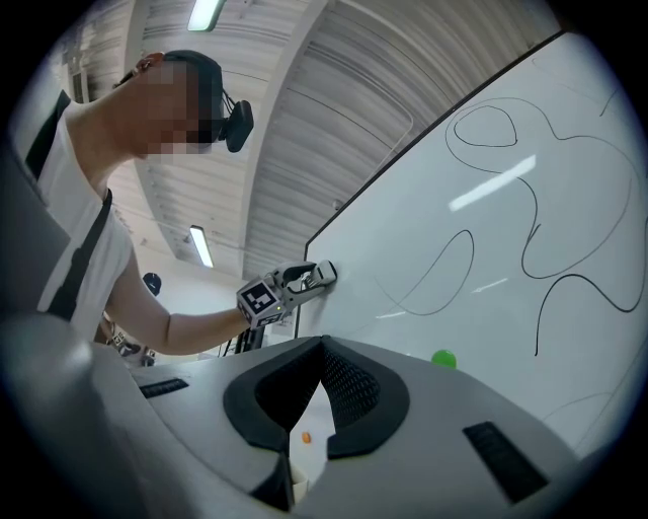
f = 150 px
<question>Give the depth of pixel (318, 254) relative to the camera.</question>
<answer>Somewhere near 55.2 cm.</answer>
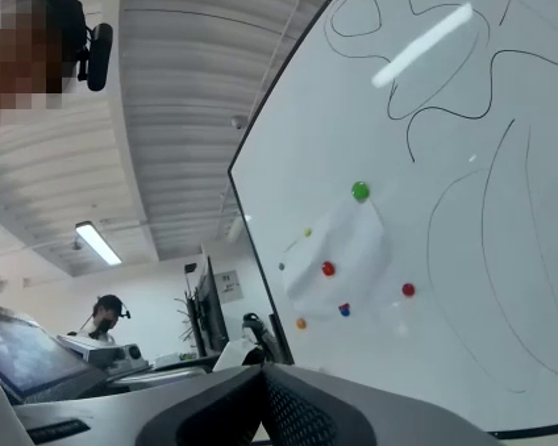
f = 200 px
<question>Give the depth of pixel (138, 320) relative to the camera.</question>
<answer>Somewhere near 267.0 cm.</answer>
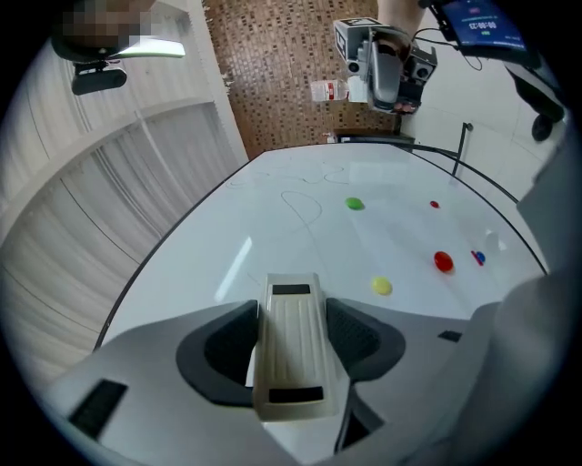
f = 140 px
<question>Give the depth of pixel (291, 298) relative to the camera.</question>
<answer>Somewhere near 11.3 cm.</answer>
